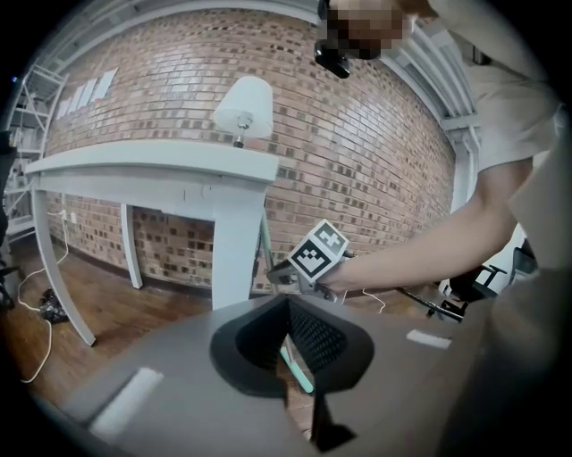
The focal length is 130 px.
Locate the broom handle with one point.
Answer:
(265,253)

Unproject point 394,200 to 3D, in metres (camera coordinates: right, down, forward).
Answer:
(0.939, -0.237, 0.961)

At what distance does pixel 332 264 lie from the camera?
0.638 ft

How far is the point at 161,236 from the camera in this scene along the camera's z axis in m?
0.63

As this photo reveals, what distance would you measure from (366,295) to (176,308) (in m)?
1.58

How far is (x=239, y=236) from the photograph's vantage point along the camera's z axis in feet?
0.49

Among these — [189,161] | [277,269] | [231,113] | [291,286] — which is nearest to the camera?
[189,161]

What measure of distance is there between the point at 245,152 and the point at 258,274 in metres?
0.81

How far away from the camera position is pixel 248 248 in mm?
157

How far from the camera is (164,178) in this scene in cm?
11.9

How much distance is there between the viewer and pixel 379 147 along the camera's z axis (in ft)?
2.65

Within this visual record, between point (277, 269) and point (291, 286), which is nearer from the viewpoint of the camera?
point (277, 269)

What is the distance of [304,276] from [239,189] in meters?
0.18

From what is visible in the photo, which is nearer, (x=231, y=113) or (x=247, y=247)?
(x=247, y=247)

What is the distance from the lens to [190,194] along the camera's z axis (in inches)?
5.09

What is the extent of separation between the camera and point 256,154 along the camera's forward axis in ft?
0.38

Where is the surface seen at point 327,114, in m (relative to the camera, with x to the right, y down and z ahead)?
(0.264, -0.707, 0.674)

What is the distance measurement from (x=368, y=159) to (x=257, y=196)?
1.02 meters
